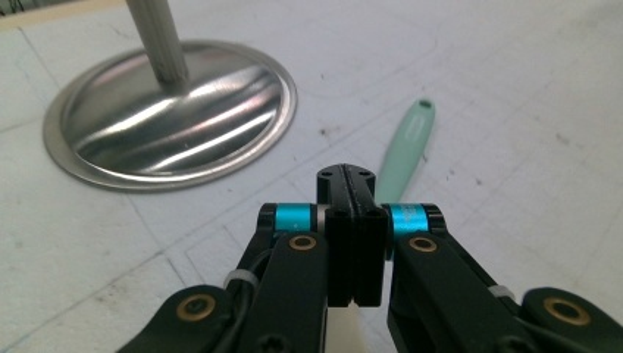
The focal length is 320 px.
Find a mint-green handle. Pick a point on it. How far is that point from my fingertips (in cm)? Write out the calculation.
Where the fingertips would meet: at (338, 197), depth ≈ 11.4 cm
Mint-green handle: at (406, 150), depth ≈ 17.9 cm
Forward = object depth - fingertip depth = 17.9 - 11.4 = 6.5 cm
Right of the fingertips ≈ 4.3 cm
Down from the fingertips ≈ -2.2 cm
Straight-line distance = sqrt(forward^2 + right^2 + down^2) = sqrt(6.5^2 + 4.3^2 + (-2.2)^2) = 8.1 cm
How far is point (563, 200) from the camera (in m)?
0.165
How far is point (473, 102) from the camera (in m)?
0.217
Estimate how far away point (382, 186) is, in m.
0.163
